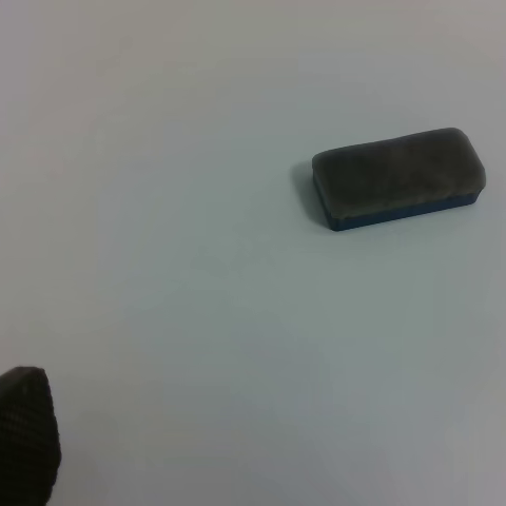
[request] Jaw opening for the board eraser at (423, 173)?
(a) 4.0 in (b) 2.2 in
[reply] (b) 2.2 in
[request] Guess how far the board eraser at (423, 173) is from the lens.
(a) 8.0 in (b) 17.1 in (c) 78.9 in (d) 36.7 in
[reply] (b) 17.1 in
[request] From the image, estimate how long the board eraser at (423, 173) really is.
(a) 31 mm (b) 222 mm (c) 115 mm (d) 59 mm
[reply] (c) 115 mm
